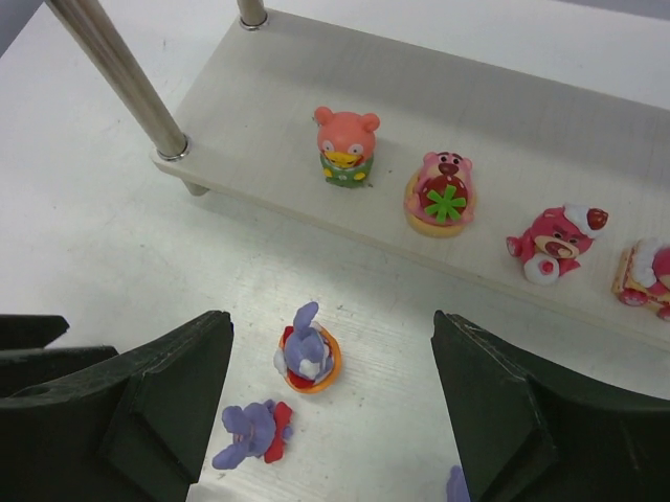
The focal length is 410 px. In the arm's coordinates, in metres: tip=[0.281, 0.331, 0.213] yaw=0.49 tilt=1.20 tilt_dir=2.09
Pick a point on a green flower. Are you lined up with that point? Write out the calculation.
Green flower: at (445, 204)
Where the gripper would land if it went straight down: (344, 353)
Offset right in the image: about 0.069 m
Offset up in the image: about 0.082 m
Image right, in the arm's axes = (cos(yaw), sin(yaw)) = (cos(0.49), sin(0.49)) = (0.882, 0.471)
Image up, in the arm's axes = (-sin(yaw), cos(yaw)) = (-0.471, 0.882)
Move = offset right * image right + offset up * image up = 0.069 * (0.882, 0.471) + 0.082 * (-0.471, 0.882) = (0.022, 0.105) m
Target = tip + move = (0.281, 0.331) + (0.022, 0.105) = (0.303, 0.436) m
Distance to move = sqrt(0.022^2 + 0.105^2) = 0.107 m
Lined up (within 0.02 m)? 0.107 >= 0.02, so no
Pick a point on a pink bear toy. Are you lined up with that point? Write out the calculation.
Pink bear toy: at (348, 141)
Where the gripper would land if it went straight down: (344, 353)
Offset right in the image: about 0.007 m
Offset up in the image: about 0.129 m
Image right, in the arm's axes = (cos(yaw), sin(yaw)) = (cos(0.49), sin(0.49)) = (0.882, 0.471)
Image up, in the arm's axes = (-sin(yaw), cos(yaw)) = (-0.471, 0.882)
Move = offset right * image right + offset up * image up = 0.007 * (0.882, 0.471) + 0.129 * (-0.471, 0.882) = (-0.055, 0.117) m
Target = tip + move = (0.281, 0.331) + (-0.055, 0.117) = (0.226, 0.448) m
Distance to move = sqrt((-0.055)^2 + 0.117^2) = 0.129 m
Lined up (within 0.02 m)? 0.129 >= 0.02, so no
